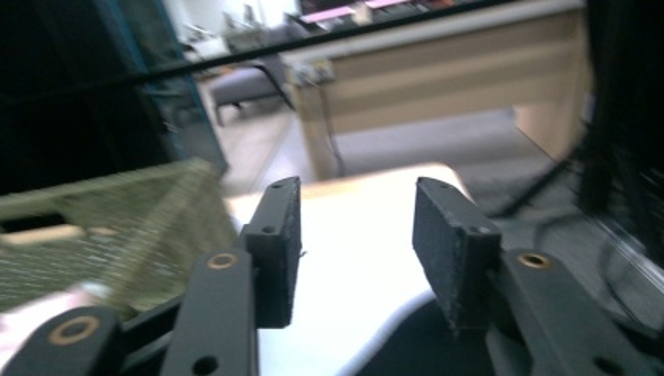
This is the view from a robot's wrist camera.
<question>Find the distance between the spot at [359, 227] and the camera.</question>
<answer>0.35 meters or so.</answer>
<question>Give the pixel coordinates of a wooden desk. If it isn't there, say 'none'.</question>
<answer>[439, 80]</answer>
